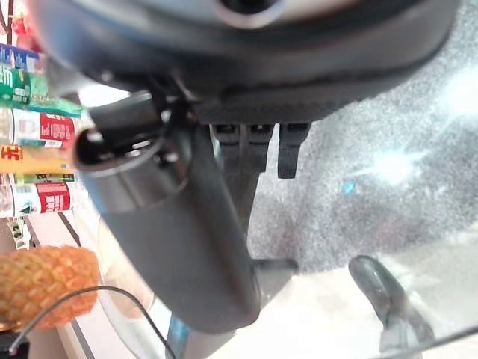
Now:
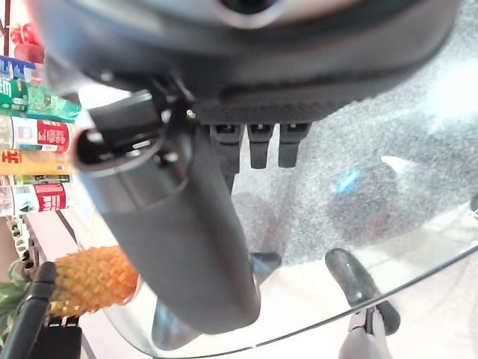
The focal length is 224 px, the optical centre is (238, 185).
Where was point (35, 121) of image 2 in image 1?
[38, 114]
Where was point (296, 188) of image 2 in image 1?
[316, 189]
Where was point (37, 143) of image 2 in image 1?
[40, 138]
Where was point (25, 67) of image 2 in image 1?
[28, 57]
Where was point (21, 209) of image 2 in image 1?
[21, 211]
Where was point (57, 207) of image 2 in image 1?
[60, 208]
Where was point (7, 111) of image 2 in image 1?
[8, 103]
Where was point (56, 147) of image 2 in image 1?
[60, 143]
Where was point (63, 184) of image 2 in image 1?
[68, 183]
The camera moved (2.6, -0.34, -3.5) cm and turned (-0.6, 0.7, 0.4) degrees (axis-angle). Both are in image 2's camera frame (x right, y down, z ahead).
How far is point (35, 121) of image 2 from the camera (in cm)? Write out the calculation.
In image 1: (38, 114)
Lens distortion: small
Without the rotation = (38, 114) rotated by (0.6, -0.7, -0.4) degrees = (32, 112)
Shift in y = 112 − 121 = -9 px, too small to triangulate
Estimated depth ≈ 39.0 cm
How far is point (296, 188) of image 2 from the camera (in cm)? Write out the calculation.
In image 1: (316, 189)
Lens distortion: small
Without the rotation = (316, 189) rotated by (0.6, -0.7, -0.4) degrees = (313, 186)
Shift in x = 313 − 296 = 17 px
Pixels from centre = 313 − 238 = 75 px
Depth = (focal length × move right − pixels from centre × move ahead) ÷ shift = (224 × 2.6 − 75 × (-3.5)) ÷ 17 = (582.4 − (-262.5)) ÷ 17 = 844.9 ÷ 17 = 49.7 cm
